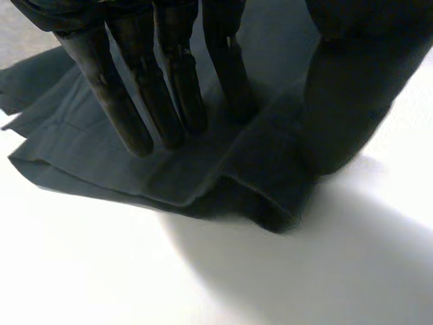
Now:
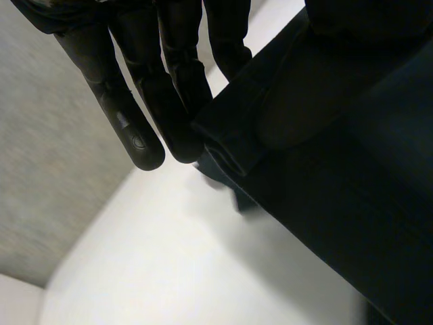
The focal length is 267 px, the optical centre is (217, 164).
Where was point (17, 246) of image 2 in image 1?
out of view
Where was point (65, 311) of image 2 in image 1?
out of view
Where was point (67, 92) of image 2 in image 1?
out of view
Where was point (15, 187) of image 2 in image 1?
out of view
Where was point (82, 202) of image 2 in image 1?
out of view
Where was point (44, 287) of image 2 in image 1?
out of view
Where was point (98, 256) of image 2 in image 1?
out of view
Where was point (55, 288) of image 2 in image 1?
out of view
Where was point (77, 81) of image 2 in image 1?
out of view
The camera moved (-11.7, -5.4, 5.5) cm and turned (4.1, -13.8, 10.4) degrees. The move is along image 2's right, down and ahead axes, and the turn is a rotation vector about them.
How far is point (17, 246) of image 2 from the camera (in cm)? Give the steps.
Same point in image 1: out of view, so can't triangulate
Estimated depth ~ 60.6 cm
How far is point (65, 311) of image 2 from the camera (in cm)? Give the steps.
Same point in image 1: out of view, so can't triangulate
Estimated depth ~ 48.2 cm
